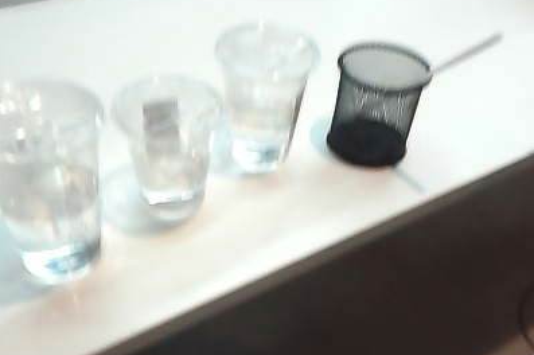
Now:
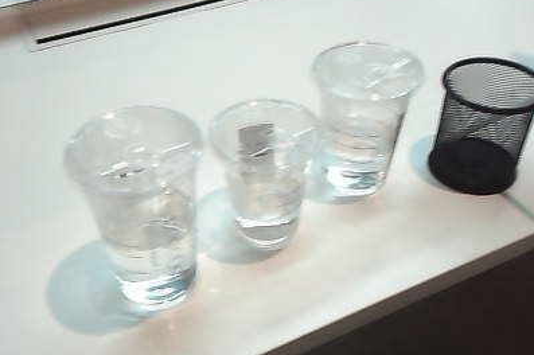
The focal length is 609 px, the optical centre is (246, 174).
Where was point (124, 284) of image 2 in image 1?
[25, 256]
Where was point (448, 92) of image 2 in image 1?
[343, 73]
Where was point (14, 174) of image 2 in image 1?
out of view
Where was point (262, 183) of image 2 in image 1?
[167, 158]
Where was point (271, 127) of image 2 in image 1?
[174, 103]
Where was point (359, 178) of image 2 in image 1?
[262, 154]
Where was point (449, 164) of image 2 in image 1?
[345, 141]
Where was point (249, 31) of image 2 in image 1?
[157, 13]
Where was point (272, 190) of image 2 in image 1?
[176, 164]
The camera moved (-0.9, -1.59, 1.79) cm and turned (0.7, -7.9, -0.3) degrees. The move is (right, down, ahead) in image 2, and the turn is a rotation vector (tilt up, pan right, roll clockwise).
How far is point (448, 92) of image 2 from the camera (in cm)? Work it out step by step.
Same point in image 1: (343, 73)
Lens distortion: small
With the camera's turn undone = (343, 73) rotated by (-0.7, 7.9, 0.3) degrees = (432, 78)
Shift in x = 432 - 448 = -16 px
Pixels from centre = 432 - 246 = 186 px
Depth = (focal length · move right - pixels from centre · move ahead) / shift = (609 · (-0.9) - 186 · 1.79) / (-16) = (-548.1 - 332.94) / (-16) = -881.04 / (-16) = 55.1 cm
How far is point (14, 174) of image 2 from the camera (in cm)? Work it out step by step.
Same point in image 1: out of view, so can't triangulate
Estimated depth ≈ 62.9 cm
